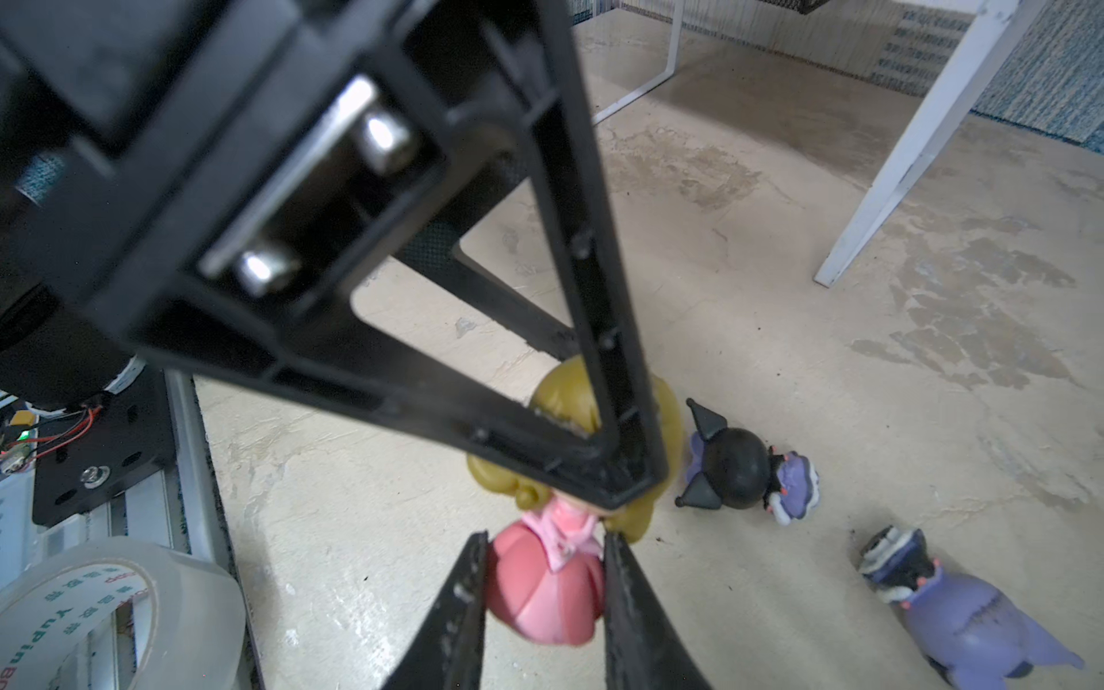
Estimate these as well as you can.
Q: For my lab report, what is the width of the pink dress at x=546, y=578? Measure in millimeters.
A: about 24mm
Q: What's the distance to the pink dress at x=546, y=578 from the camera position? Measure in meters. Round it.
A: about 0.08m
